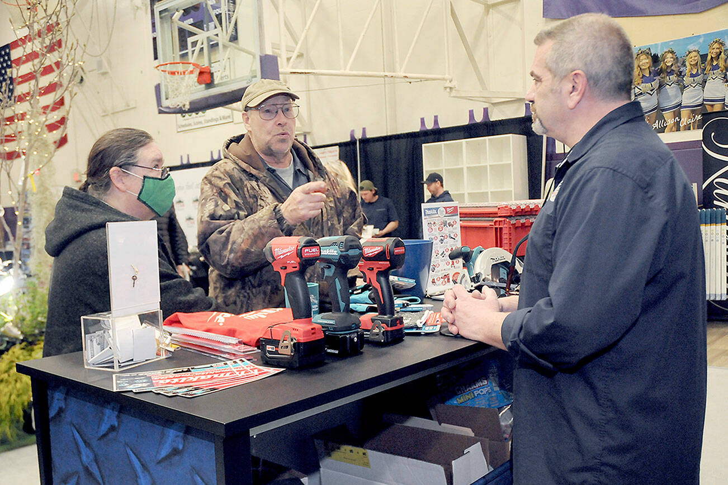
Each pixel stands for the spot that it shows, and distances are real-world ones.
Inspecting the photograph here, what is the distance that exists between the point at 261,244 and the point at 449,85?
17.6ft

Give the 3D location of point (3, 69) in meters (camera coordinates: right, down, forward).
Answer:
(-5.11, -2.46, 8.47)

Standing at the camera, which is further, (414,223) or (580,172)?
(414,223)

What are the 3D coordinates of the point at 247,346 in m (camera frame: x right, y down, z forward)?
(-0.28, 0.25, 1.43)

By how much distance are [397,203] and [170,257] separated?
6044mm

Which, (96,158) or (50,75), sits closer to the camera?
(96,158)

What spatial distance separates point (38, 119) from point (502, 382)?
4.19 meters

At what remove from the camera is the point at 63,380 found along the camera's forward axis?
134 cm

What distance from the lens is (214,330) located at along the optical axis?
1492 mm

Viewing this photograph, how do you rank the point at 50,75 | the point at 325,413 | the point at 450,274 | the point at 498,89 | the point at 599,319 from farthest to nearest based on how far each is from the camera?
the point at 50,75 > the point at 498,89 > the point at 450,274 > the point at 325,413 > the point at 599,319

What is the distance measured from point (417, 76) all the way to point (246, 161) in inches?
193

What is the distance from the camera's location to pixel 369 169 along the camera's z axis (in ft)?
27.4

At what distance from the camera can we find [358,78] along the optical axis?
340 inches

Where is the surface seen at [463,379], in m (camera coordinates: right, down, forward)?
(0.32, 0.43, 1.90)

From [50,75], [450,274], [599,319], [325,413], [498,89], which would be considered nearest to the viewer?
[599,319]

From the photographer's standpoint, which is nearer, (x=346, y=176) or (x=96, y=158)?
(x=96, y=158)

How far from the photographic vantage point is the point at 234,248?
1.91m

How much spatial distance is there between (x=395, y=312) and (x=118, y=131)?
1.19 meters

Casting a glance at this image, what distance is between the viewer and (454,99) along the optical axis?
25.7 feet

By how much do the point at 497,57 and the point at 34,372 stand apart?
7.03 meters

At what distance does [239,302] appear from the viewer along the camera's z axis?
2.08 meters

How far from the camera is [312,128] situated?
9.01 metres

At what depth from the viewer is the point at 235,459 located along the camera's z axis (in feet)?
3.33
